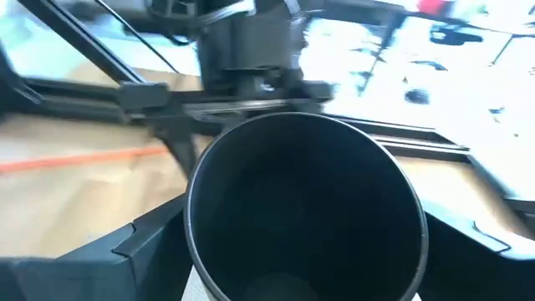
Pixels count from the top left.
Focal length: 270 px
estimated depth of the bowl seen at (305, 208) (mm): 129
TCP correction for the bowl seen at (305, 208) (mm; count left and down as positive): [-5, 15]
